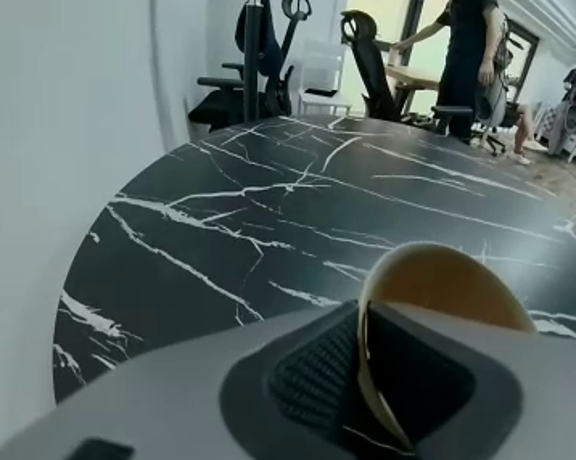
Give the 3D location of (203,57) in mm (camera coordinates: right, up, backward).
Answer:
(-688, 1203, -1510)

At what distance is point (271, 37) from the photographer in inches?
26.69

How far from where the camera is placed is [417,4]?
1.579m

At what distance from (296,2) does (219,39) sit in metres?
0.817

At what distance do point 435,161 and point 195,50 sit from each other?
156.7 centimetres

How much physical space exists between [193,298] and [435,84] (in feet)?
6.713

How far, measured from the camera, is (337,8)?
151.5 centimetres

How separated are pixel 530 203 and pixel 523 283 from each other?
0.786 feet

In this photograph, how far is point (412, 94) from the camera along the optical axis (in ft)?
4.734

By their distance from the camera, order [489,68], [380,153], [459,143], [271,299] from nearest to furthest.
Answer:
[271,299] < [380,153] < [459,143] < [489,68]

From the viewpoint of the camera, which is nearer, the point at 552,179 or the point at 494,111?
the point at 494,111

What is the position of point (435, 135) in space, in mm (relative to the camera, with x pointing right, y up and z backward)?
(371, 237, -506)

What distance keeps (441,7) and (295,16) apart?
2273 mm

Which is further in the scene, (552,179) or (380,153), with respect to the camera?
(552,179)

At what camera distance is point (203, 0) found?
46.86 inches

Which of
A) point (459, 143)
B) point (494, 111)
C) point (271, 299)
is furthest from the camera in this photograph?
point (494, 111)

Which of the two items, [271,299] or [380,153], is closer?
[271,299]

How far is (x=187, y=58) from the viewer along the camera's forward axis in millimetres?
1104

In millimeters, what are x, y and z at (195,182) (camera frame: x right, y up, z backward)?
(-125, 60, -325)

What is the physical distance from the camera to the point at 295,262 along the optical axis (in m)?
0.236

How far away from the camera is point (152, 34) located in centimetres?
62.5

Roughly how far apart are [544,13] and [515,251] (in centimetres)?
387.1

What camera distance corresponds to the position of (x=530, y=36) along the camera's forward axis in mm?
1663
